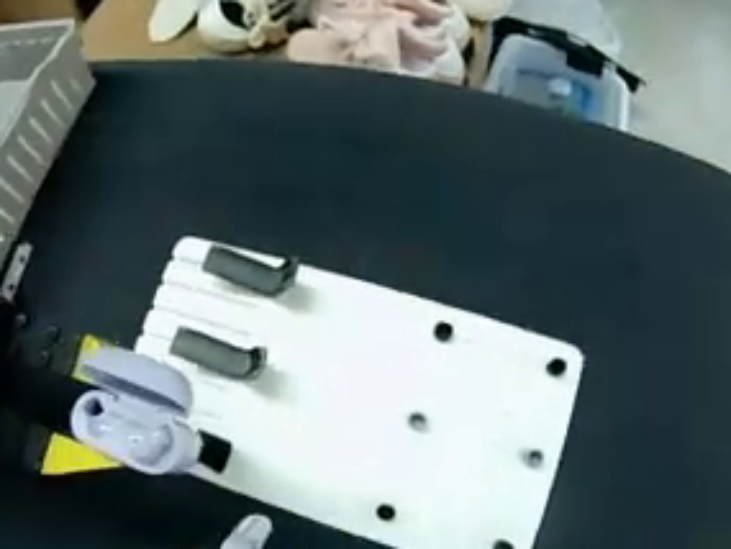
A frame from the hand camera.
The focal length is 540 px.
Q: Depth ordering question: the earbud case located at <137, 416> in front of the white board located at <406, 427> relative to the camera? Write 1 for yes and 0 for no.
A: 1
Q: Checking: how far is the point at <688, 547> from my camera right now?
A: 304 millimeters
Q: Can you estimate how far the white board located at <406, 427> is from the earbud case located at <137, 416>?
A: 190 millimeters
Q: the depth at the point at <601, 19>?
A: 1451 millimeters
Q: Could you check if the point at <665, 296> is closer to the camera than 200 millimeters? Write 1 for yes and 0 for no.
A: 0
